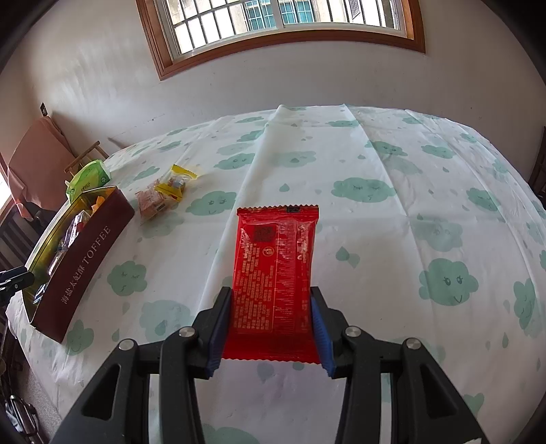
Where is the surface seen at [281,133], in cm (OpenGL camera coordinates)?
(2.1, 17.4, -32.5)

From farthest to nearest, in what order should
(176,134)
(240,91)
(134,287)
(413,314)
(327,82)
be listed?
(240,91)
(327,82)
(176,134)
(134,287)
(413,314)

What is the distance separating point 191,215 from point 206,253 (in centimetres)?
6.7

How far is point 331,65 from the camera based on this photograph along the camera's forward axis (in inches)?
30.13

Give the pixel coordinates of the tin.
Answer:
(85, 270)

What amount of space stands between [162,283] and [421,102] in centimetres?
136.4

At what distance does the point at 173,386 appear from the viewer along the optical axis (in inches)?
1.87

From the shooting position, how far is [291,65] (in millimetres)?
809

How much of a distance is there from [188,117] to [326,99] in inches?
33.19

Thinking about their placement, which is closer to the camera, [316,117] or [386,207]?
[386,207]

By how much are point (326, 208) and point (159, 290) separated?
0.579 feet

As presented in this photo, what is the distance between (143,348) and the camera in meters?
0.065

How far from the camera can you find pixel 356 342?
67 mm

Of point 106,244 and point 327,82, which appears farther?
point 327,82

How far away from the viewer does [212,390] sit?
0.108 meters

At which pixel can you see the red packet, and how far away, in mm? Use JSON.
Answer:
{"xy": [275, 283], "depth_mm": 113}

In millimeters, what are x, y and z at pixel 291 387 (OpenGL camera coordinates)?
(14, -93, -104)

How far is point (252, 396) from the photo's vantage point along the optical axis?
0.339ft

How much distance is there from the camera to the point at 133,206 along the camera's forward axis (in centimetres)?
28.2
